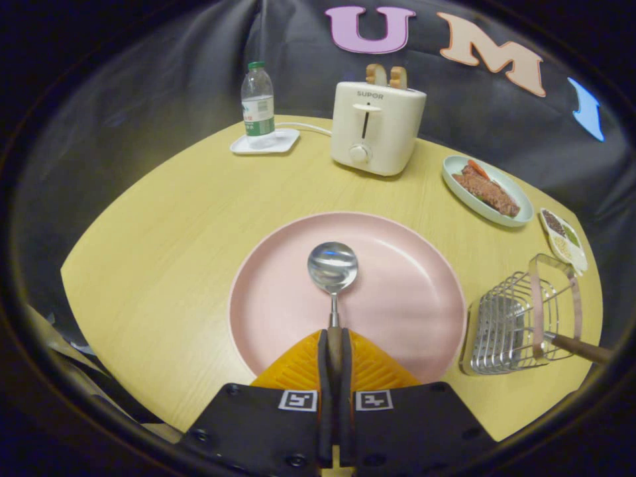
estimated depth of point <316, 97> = 577 millimetres
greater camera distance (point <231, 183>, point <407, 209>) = point <231, 183>
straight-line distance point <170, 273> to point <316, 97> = 705 millimetres
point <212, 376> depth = 147 millimetres
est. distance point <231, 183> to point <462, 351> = 416 millimetres
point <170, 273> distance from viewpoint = 222 millimetres
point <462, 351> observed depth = 149 millimetres
